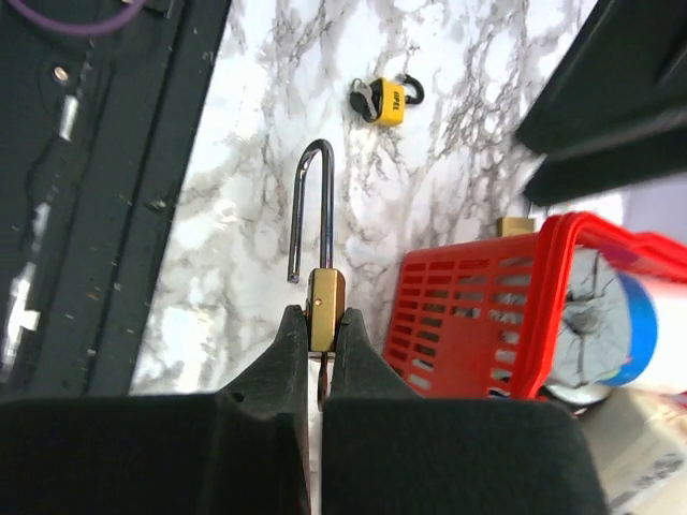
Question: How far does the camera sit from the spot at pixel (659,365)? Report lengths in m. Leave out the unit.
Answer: 0.370

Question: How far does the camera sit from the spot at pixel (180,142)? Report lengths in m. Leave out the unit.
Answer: 0.400

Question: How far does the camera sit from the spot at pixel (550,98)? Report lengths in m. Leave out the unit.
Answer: 0.111

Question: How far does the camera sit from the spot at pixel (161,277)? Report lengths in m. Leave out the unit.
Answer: 0.395

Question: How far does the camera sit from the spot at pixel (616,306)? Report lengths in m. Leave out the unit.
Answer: 0.339

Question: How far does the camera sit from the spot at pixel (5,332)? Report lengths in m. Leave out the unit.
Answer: 0.342

